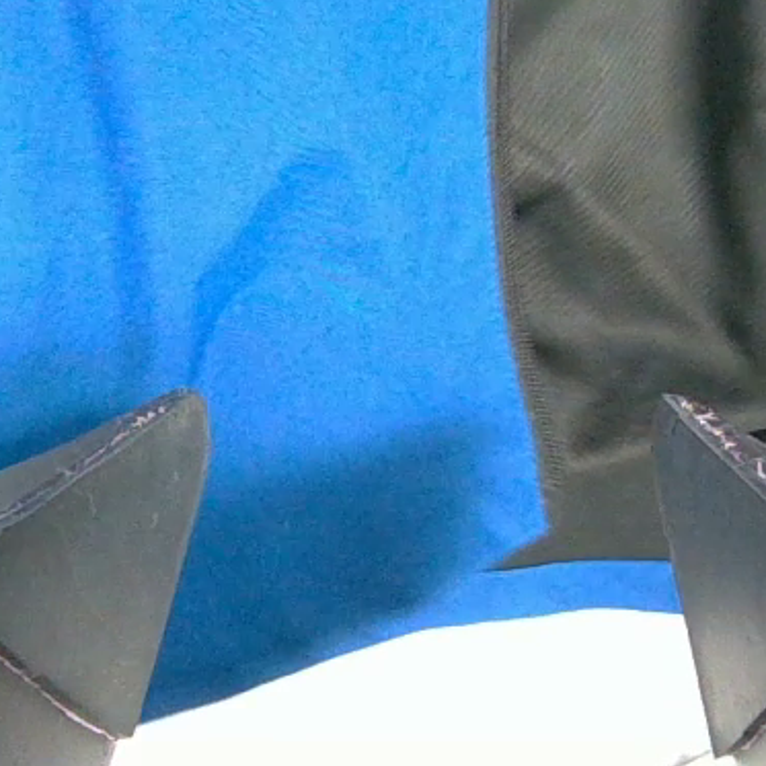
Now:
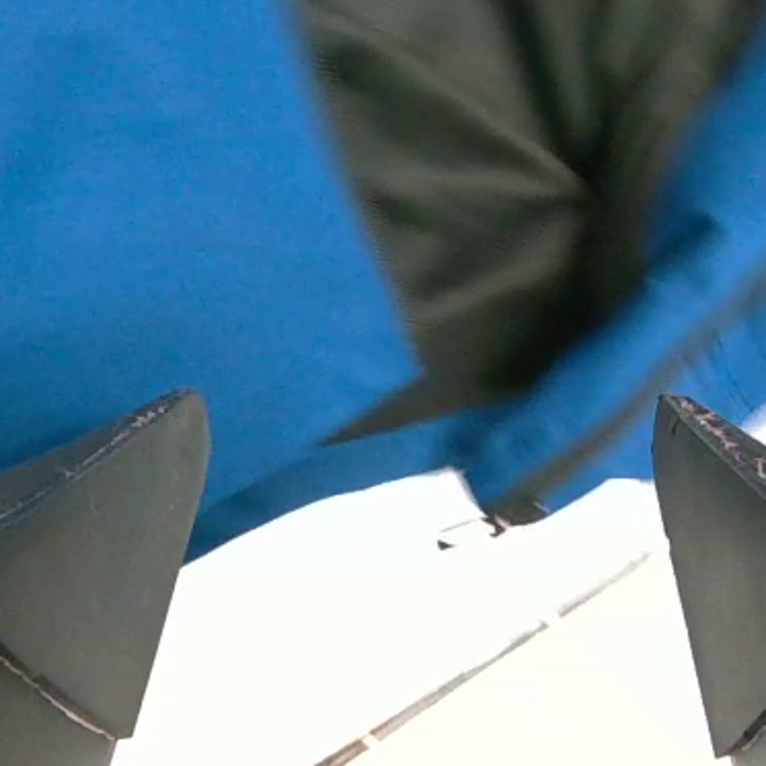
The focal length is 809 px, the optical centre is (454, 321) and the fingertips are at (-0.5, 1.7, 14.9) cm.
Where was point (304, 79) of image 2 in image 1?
[486, 209]
